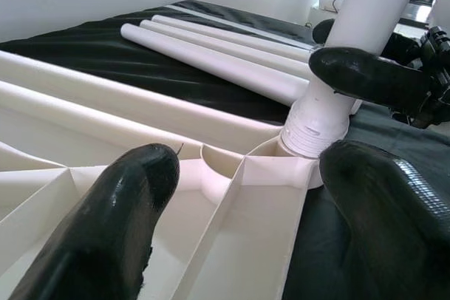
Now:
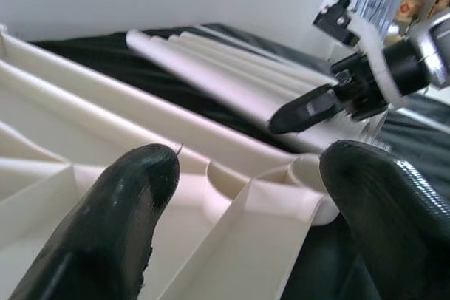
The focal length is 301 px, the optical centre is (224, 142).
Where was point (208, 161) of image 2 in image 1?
[201, 144]
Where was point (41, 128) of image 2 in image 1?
[30, 136]
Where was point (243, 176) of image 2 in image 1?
[237, 154]
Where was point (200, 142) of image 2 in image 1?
[190, 127]
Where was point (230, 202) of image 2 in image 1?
[228, 181]
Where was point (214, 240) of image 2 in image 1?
[218, 218]
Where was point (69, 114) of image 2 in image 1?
[55, 117]
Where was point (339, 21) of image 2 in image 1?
moved
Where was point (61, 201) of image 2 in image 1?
[65, 204]
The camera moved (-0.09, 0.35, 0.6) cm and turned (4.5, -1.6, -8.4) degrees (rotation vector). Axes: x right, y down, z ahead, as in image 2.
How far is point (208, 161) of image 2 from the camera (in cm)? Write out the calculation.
Match in image 1: (201, 144)
Lens distortion: small
Corrected for the turn = (201, 144) rotated by (-4.5, 1.6, 8.4) degrees = (208, 165)
Disparity in y = 165 − 161 = 4 px, too small to triangulate
Depth ≈ 25.4 cm
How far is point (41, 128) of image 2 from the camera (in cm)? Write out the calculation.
Match in image 1: (30, 136)
Lens distortion: small
Corrected for the turn = (30, 136) rotated by (-4.5, 1.6, 8.4) degrees = (43, 132)
Disparity in y = 132 − 128 = 4 px, too small to triangulate
Depth ≈ 28.9 cm
